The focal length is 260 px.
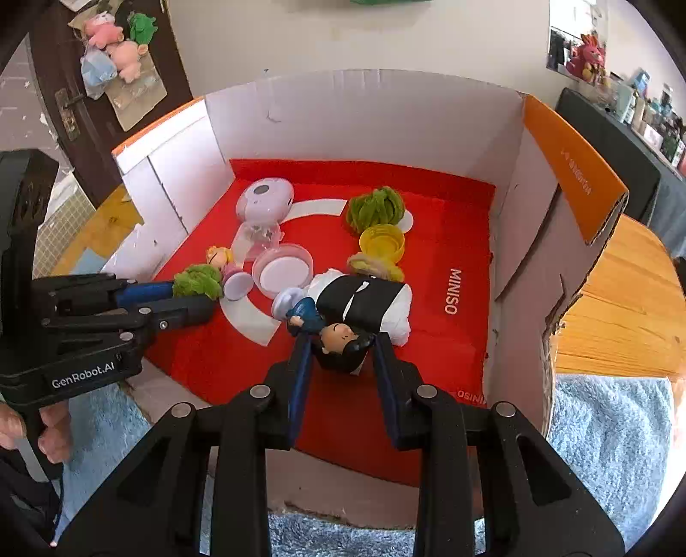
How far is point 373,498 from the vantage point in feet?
0.26

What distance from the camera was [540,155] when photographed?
0.324 ft

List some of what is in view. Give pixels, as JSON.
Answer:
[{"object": "blue towel", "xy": [609, 429]}]

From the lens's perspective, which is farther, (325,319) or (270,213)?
(270,213)

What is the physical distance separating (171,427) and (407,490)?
9.4cm

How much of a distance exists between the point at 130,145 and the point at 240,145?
0.373 feet

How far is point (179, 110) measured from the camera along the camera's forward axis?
0.558ft

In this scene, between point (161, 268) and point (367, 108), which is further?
point (161, 268)

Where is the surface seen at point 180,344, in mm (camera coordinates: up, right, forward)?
(-47, -106, 148)

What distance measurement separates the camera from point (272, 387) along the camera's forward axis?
80 millimetres

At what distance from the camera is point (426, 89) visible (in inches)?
5.56

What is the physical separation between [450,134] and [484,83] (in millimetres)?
48

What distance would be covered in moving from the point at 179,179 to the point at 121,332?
0.17 metres

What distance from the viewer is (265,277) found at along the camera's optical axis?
17.5cm

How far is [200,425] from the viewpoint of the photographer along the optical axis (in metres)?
0.06

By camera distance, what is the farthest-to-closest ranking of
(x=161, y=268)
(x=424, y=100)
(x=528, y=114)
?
1. (x=161, y=268)
2. (x=424, y=100)
3. (x=528, y=114)

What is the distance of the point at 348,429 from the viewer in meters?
0.11

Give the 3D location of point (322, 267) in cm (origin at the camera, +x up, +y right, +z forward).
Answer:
(0.4, -1.2, 17.9)
